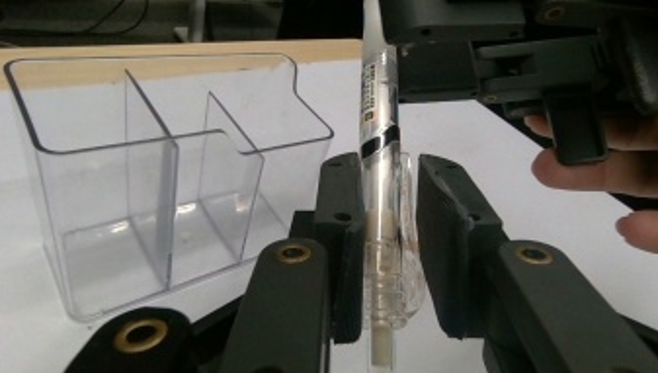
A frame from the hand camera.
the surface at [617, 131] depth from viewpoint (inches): 6.4
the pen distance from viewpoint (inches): 3.7
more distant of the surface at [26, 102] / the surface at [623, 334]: surface at [26, 102]
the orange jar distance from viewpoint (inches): not in view
